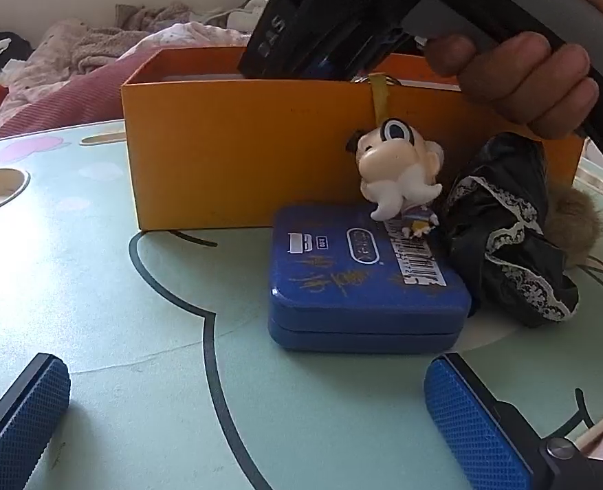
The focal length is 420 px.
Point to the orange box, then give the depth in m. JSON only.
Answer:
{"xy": [247, 149], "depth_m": 0.165}

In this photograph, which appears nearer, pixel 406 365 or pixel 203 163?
pixel 406 365

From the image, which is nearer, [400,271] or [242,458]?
[242,458]

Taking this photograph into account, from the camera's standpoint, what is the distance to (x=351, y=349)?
0.126 metres

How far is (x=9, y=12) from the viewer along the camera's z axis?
988mm

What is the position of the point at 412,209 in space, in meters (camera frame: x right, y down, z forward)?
(0.041, -0.013, 0.151)

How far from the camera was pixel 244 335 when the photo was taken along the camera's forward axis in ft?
0.435

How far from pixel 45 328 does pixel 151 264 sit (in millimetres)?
50

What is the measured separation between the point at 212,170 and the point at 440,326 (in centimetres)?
10.5

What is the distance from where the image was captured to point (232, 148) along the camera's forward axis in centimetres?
16.4

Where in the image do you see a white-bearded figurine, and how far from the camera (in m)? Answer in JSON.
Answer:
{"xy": [399, 170], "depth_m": 0.143}

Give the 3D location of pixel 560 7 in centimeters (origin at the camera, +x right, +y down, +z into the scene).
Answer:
(10.0, -8.5, 11.7)

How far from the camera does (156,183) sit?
0.166 meters

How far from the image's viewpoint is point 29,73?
2.844ft

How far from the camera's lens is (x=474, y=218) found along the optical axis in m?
0.143

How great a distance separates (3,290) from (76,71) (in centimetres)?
104.0

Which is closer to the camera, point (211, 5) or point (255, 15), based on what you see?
point (255, 15)

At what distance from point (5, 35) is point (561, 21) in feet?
4.684

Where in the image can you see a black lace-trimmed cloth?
(509, 225)

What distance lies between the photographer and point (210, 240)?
17.7 cm

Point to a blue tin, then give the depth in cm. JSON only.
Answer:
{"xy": [357, 280], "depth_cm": 12.8}
